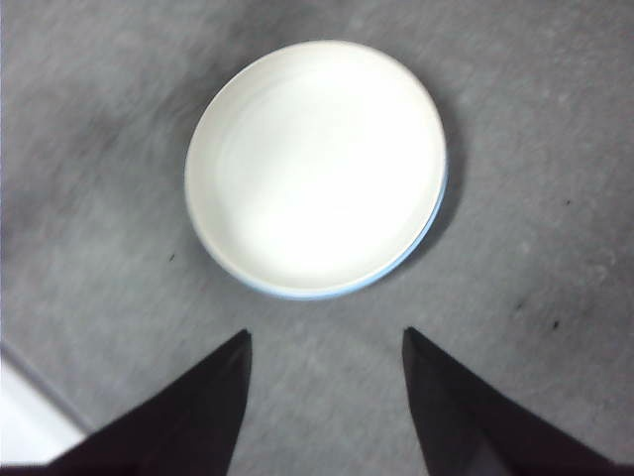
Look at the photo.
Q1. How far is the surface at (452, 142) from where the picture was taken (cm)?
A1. roughly 34.9 centimeters

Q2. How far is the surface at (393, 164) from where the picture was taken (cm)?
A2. roughly 34.4 centimeters

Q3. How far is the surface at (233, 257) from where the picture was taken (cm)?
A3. roughly 34.9 centimeters

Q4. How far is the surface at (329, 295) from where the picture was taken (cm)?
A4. roughly 31.8 centimeters

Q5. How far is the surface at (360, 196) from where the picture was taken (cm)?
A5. roughly 34.7 centimeters

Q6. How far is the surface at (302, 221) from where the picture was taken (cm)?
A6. roughly 35.6 centimeters

